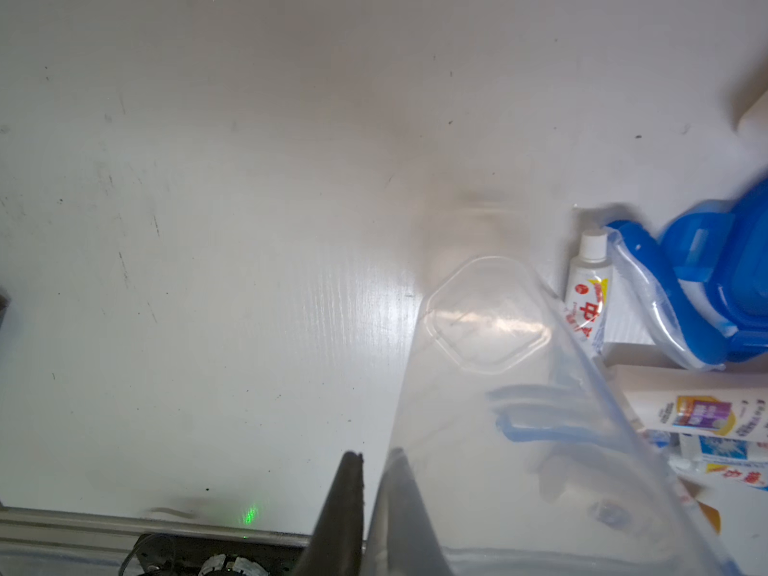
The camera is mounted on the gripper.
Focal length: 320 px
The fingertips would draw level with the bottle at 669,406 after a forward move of 2.9 inches.
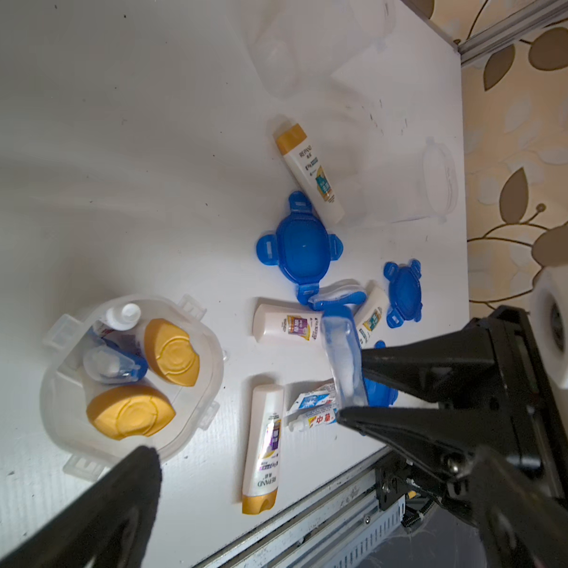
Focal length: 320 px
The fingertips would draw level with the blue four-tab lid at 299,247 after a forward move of 11.8 inches.
